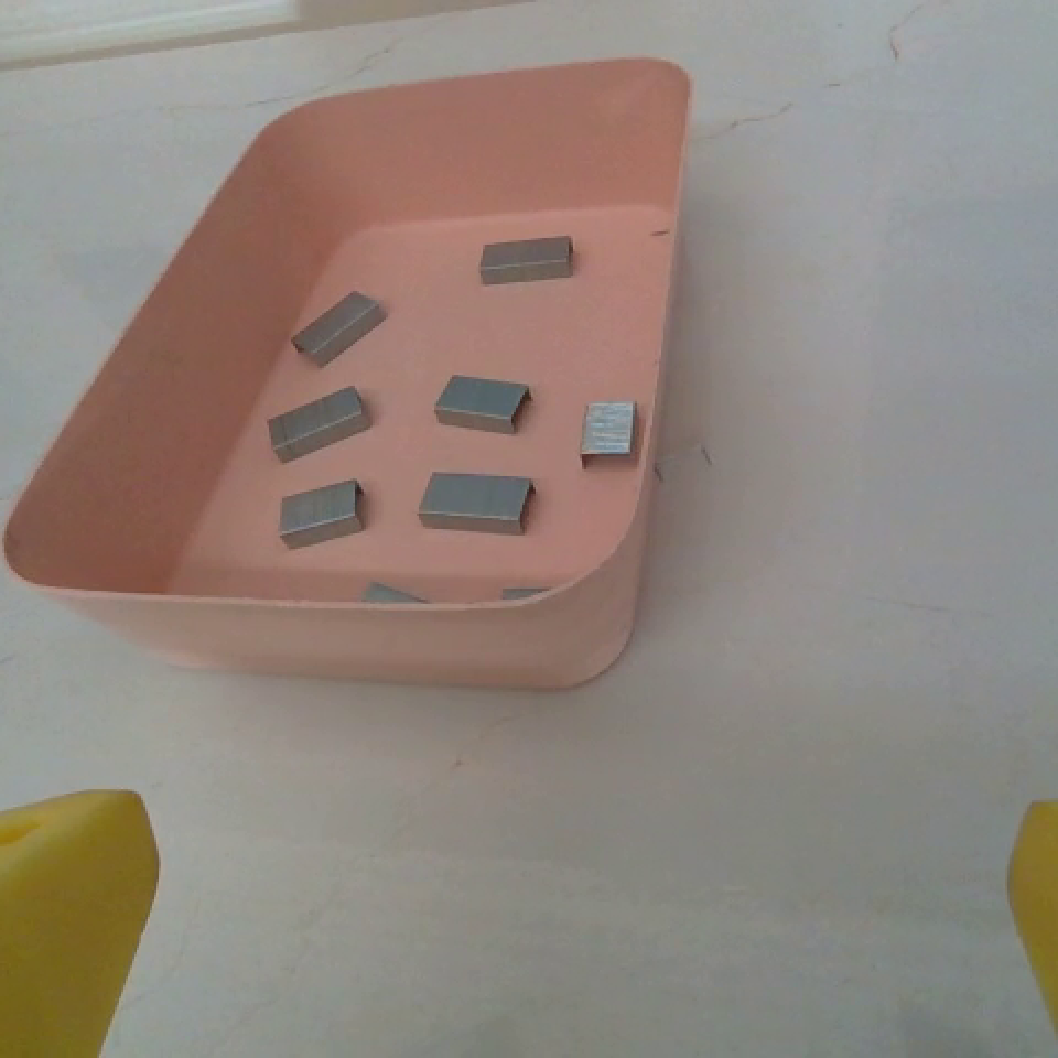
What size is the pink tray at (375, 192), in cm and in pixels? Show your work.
Real size: about 13.1 cm
Edges: (124, 334), (659, 385)
Size in pixels = sqrt((659 - 124)^2 + (385 - 334)^2) = 537 px
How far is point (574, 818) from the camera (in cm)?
16.0
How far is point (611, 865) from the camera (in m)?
0.154
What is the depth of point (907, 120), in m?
0.273
